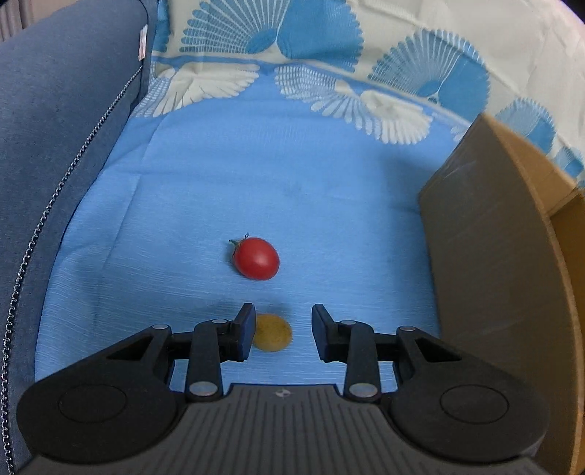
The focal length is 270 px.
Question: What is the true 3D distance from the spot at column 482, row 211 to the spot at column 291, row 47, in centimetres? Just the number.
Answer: 35

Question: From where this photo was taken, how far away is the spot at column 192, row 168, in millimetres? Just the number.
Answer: 250

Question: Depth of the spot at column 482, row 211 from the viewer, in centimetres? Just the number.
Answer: 19

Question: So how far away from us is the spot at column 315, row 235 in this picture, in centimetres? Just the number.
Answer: 24

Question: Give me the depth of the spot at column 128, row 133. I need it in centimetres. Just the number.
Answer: 27

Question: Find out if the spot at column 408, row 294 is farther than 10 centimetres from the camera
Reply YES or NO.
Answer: YES

